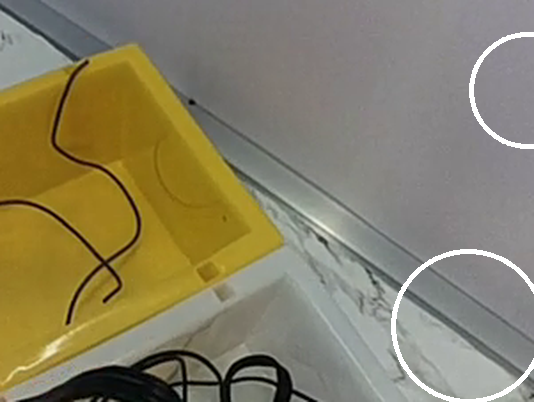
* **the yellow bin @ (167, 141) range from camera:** 26.5 cm
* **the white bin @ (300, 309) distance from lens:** 22.9 cm
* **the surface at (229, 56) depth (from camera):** 33.4 cm
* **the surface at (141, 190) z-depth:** 31.9 cm
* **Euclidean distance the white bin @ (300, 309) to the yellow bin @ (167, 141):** 9.5 cm
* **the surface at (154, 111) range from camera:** 26.4 cm
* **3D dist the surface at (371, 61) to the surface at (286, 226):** 10.5 cm
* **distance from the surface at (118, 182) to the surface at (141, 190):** 1.3 cm
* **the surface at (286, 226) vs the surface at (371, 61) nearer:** the surface at (371, 61)
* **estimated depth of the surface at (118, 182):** 31.5 cm
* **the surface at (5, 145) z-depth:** 25.9 cm
